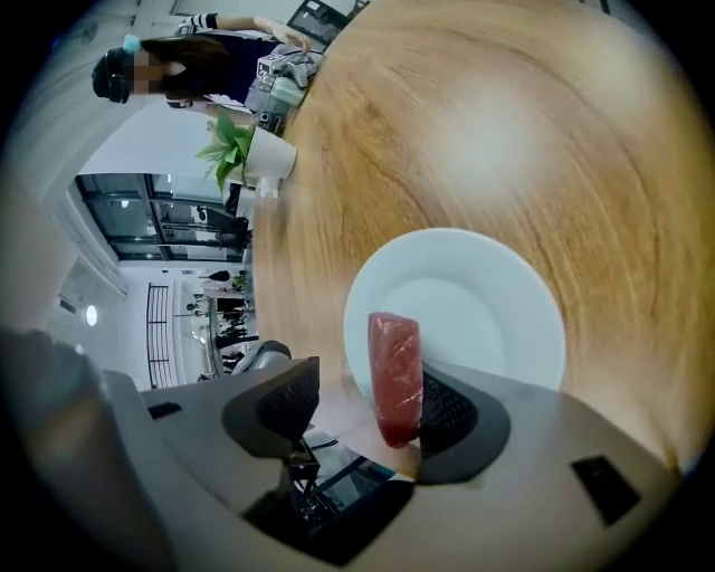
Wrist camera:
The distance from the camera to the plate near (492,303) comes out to 0.08 metres.
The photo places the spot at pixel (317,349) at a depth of 0.23 metres.
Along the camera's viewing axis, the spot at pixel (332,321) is 0.20 metres out.
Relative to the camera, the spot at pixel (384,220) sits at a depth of 0.14 metres.
